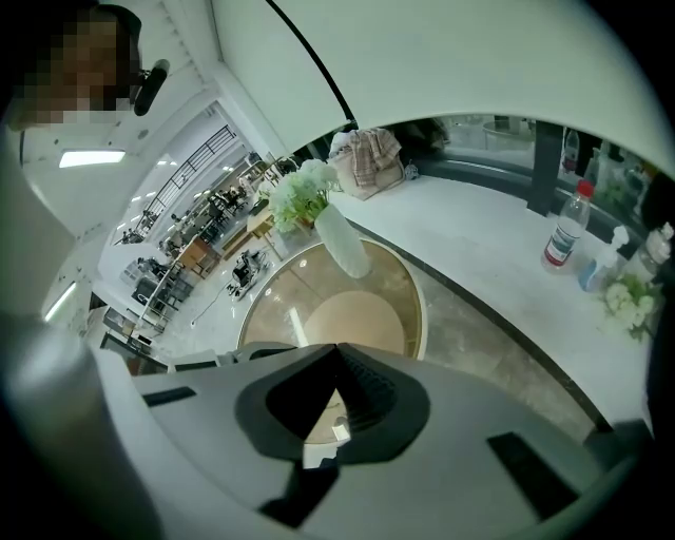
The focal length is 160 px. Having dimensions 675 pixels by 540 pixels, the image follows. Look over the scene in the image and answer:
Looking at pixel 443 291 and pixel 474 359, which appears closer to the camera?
pixel 474 359

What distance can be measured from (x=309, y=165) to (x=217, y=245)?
3.951 m

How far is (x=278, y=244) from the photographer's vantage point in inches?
77.53

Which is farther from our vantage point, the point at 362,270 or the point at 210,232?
the point at 210,232

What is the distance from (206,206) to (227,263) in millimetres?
2516

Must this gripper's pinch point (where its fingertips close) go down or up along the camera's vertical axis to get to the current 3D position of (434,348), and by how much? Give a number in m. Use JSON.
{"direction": "down", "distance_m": 0.300}

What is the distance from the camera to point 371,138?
1.974 feet

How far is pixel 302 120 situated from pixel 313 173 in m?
1.355

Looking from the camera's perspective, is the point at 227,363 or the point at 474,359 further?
the point at 474,359

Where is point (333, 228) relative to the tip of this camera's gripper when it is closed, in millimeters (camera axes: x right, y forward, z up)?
(-2, 199, 126)

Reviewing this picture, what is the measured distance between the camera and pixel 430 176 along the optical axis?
0.663 meters

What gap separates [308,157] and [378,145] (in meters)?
1.893

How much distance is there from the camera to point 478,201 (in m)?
0.441

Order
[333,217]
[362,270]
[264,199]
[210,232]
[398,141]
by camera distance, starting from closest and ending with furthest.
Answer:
[333,217] → [362,270] → [398,141] → [264,199] → [210,232]

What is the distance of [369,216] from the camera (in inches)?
36.39

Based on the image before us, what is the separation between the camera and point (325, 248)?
2.073 ft

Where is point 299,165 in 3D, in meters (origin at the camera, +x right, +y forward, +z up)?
(-0.364, 1.311, 0.931)

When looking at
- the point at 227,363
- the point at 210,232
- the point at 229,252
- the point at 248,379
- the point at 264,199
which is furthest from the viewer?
the point at 210,232

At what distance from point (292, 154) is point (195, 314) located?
3.011 meters

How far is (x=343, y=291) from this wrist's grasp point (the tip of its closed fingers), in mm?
647

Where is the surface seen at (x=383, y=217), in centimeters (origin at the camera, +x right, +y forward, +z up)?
(22.9, 78.2, 24.6)

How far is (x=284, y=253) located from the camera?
68.60 inches

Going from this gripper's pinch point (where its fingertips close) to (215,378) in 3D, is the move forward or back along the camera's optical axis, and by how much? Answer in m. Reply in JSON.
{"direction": "back", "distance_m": 0.057}

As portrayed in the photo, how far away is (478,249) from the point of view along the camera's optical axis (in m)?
0.384

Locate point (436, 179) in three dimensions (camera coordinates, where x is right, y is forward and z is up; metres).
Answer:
(0.456, 0.628, 0.404)

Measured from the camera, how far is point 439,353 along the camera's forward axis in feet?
1.823

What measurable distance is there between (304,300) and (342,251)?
46.5 centimetres
